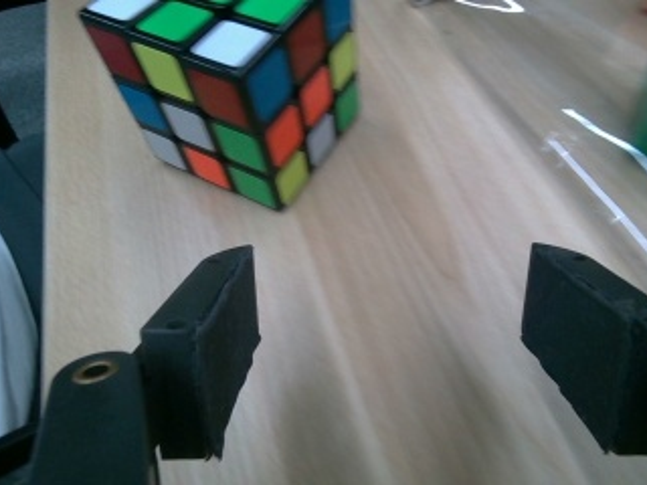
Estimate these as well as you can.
**between the spot at pixel column 510, row 114 and the spot at pixel column 623, row 267 which is further from camera**
spot at pixel column 510, row 114

**Need depth of the spot at pixel column 433, row 134 from the camera. In metres, please. Just the number.**
0.164

**the depth at the spot at pixel column 447, row 277? In metres, please. Just the number.**
0.132

